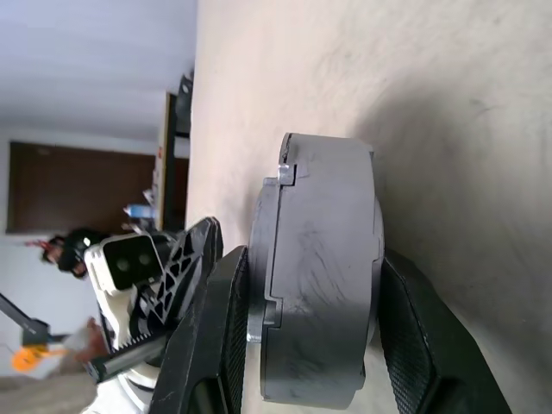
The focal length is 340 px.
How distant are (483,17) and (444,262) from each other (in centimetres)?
6.9

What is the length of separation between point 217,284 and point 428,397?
0.046m

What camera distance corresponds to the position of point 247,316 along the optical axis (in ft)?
0.284

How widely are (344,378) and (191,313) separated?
0.133ft

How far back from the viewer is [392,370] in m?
0.077

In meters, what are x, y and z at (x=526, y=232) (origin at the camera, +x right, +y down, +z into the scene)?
(0.060, 0.006, 0.078)

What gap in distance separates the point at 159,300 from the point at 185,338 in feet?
0.442

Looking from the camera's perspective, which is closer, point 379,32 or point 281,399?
point 281,399

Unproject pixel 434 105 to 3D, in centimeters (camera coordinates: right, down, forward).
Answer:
(5.1, -3.2, 10.6)

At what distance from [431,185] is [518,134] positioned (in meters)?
0.027

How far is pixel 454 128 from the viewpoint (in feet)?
0.323

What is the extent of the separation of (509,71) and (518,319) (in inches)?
2.41

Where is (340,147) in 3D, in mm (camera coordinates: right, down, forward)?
(19, -16, 95)

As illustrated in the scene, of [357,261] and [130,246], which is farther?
[130,246]

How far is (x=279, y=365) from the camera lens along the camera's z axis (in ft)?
0.268

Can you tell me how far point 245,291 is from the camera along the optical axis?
0.276 feet

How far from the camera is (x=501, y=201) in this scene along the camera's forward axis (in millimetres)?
84

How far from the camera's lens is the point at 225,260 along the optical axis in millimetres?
86

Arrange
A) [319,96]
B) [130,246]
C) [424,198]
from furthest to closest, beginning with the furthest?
[130,246], [319,96], [424,198]

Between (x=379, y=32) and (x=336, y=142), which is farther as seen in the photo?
(x=379, y=32)

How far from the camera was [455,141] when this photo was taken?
0.098m

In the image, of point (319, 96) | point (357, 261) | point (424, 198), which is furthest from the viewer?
point (319, 96)

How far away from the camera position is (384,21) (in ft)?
0.435
